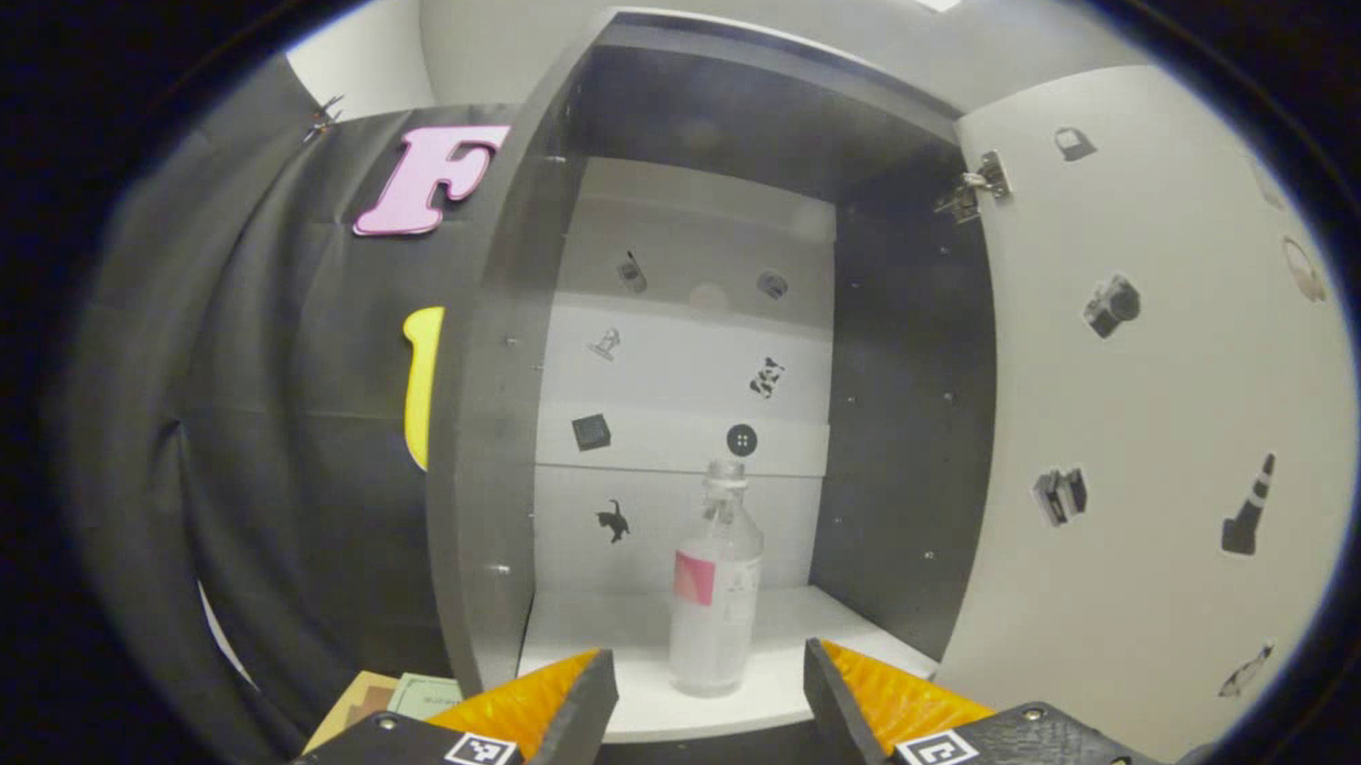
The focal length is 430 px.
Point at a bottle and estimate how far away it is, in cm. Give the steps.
Location: (721, 542)
Edges: (675, 573), (759, 581)
Apparent size = sqrt((759 - 675)^2 + (581 - 573)^2) = 84 px
True size: about 6.1 cm
Depth = focal length * true size / apparent size = 430 * 6.1 / 84 = 31.2 cm
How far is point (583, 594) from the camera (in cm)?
45.5
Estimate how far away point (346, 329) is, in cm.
50.5
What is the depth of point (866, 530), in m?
0.45
